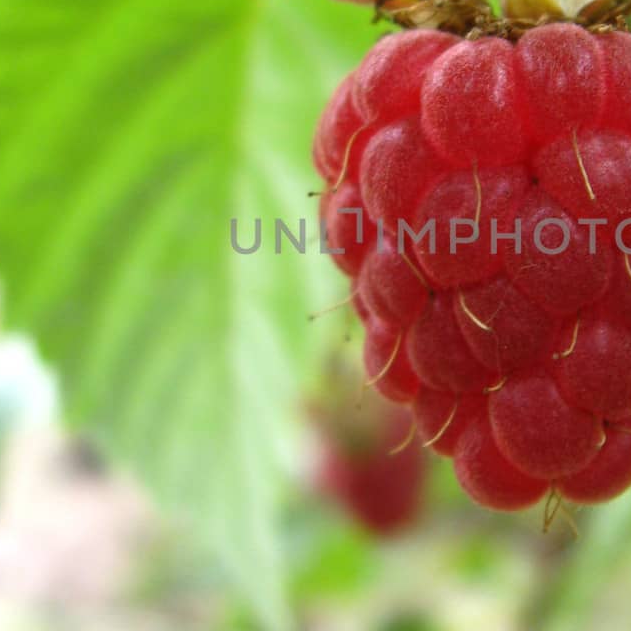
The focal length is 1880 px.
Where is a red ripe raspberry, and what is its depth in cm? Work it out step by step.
Position in the image: (545, 243)
Edges: (536, 27), (560, 492)
Apparent size = sqrt((560 - 536)^2 + (492 - 27)^2) = 466 px
True size ≈ 2.1 cm
Distance = focal length * true size / apparent size = 1880 * 2.1 / 466 = 8.5 cm
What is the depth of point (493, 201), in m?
0.084
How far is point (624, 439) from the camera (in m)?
0.086
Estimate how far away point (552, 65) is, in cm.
8.4
